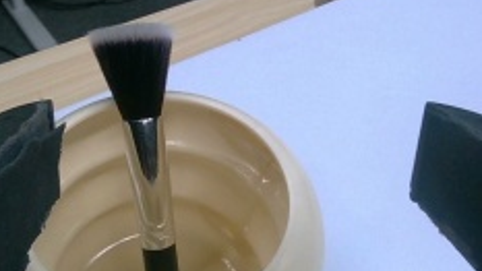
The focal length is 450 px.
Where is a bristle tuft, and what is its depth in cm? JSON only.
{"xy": [131, 46], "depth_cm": 14.8}
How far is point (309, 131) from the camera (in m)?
0.306
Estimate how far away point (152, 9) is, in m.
1.734
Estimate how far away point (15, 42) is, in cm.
156.1
